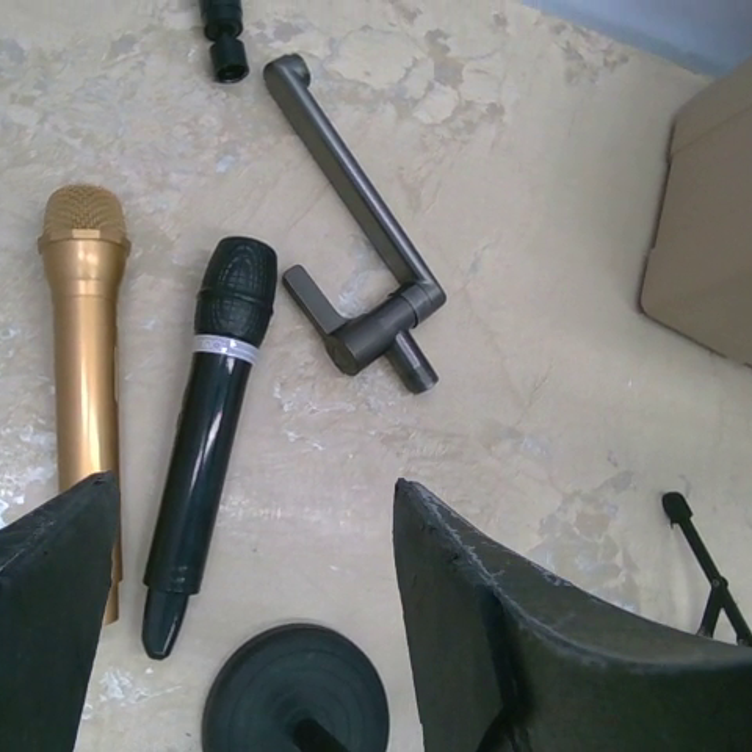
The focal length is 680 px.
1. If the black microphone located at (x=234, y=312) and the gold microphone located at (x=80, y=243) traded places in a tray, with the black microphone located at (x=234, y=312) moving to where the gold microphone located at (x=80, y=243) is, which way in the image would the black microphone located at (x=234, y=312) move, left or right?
Left
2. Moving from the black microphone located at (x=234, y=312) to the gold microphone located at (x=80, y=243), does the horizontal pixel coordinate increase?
No
